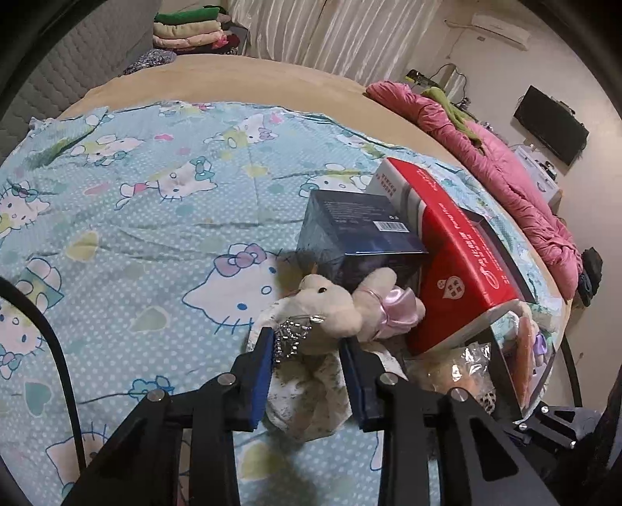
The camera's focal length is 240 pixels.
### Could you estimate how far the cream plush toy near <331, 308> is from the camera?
Approximately 109 millimeters.

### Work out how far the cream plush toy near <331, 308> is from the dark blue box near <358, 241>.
Approximately 58 millimeters.

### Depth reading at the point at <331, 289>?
Approximately 123 millimeters.

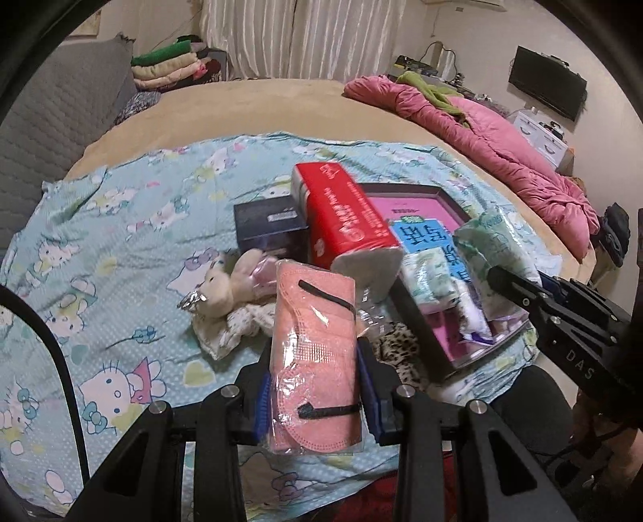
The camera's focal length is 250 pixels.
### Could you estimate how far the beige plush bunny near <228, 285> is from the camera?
Approximately 204 millimeters.

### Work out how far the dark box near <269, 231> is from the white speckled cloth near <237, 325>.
Approximately 99 millimeters.

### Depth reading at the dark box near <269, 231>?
Approximately 241 millimeters.

